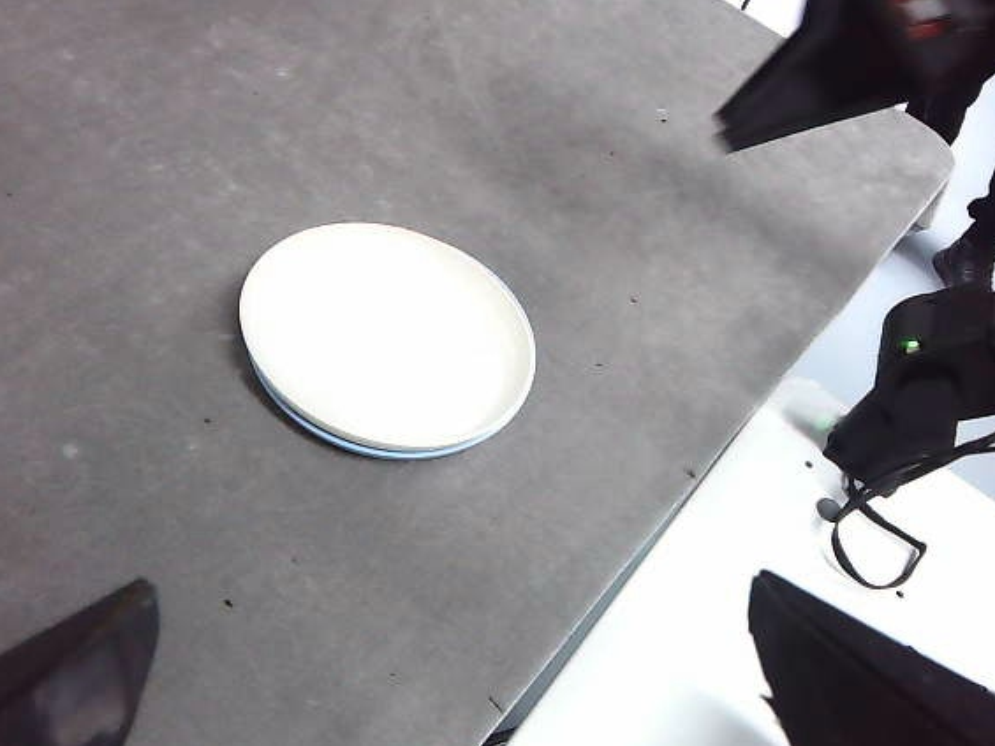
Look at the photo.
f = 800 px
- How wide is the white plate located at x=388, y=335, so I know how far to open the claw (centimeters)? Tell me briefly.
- The width of the white plate located at x=388, y=335 is 20.1 centimeters.
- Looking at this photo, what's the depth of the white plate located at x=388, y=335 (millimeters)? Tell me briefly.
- The range from the camera to the white plate located at x=388, y=335 is 566 millimeters.
